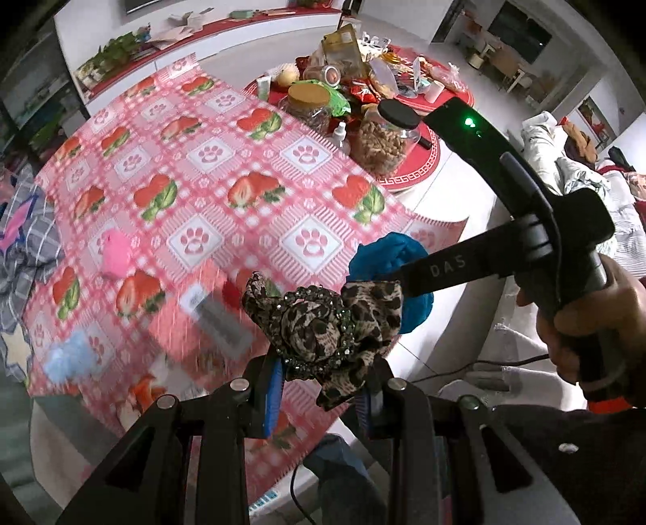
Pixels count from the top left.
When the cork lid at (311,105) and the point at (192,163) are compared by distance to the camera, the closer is the point at (192,163).
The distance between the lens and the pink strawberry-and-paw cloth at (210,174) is 37 centimetres.
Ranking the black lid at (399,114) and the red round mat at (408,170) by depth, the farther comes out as the red round mat.
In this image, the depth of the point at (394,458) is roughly 5 centimetres.
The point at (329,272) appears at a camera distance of 35 centimetres.
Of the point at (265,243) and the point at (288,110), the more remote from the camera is the point at (288,110).
